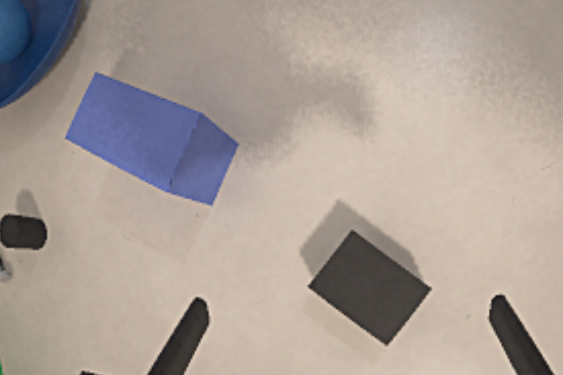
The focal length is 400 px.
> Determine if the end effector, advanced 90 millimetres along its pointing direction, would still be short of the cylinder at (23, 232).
yes
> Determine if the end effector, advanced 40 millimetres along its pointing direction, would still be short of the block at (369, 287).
yes
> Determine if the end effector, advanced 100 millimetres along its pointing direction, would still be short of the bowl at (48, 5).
yes
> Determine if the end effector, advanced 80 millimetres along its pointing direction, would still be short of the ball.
yes
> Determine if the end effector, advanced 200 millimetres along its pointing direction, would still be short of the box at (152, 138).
no
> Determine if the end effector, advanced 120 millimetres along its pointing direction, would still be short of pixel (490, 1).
yes
